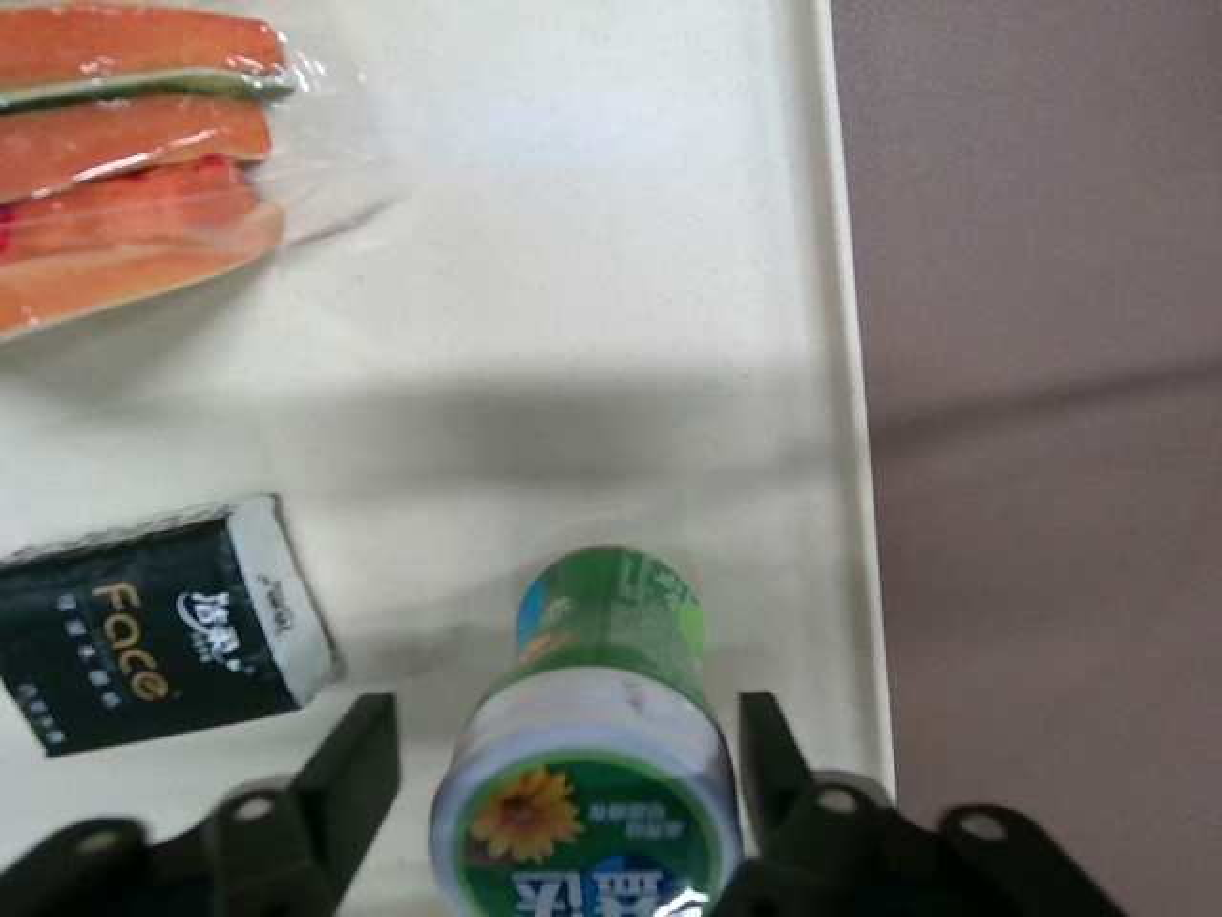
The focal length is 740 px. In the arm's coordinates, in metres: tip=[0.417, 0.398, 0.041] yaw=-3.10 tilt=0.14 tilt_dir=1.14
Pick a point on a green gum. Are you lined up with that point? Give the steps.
Green gum: pixel (594, 757)
Spot straight below the gripper: (573, 712)
Gap right in the picture ≈ 0.008 m
Gap up in the picture ≈ 0.014 m, ignoring height (the point only appears below the landing spot because of the viewpoint)
Picture right, in the arm's axes = (cos(yaw), sin(yaw)) = (cos(-3.10), sin(-3.10)) = (-0.999, -0.042)
Picture up, in the arm's axes = (-sin(yaw), cos(yaw)) = (0.042, -0.999)
Move = gap right × picture right + gap up × picture up = 0.008 × (-0.999, -0.042) + 0.014 × (0.042, -0.999) = (-0.007, -0.014) m
Target = tip + move = (0.417, 0.398) + (-0.007, -0.014) = (0.410, 0.384) m
Length of the move = √((-0.007)² + (-0.014)²) = 0.016 m
Lined up (within 0.02 m)? 0.016 < 0.02, so yes
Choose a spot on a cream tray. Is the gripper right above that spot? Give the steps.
Cream tray: pixel (575, 287)
Spot straight below the gripper: (573, 712)
Gap right in the picture ≈ -0.003 m
Gap up in the picture ≈ 0.086 m
Picture right, in the arm's axes = (cos(yaw), sin(yaw)) = (cos(-3.10), sin(-3.10)) = (-0.999, -0.042)
Picture up, in the arm's axes = (-sin(yaw), cos(yaw)) = (0.042, -0.999)
Move = gap right × picture right + gap up × picture up = -0.003 × (-0.999, -0.042) + 0.086 × (0.042, -0.999) = (0.007, -0.086) m
Target = tip + move = (0.417, 0.398) + (0.007, -0.086) = (0.424, 0.312) m
Length of the move = √(0.007² + (-0.086)²) = 0.086 m
Lined up (within 0.02 m)? 0.086 ≥ 0.02, so no
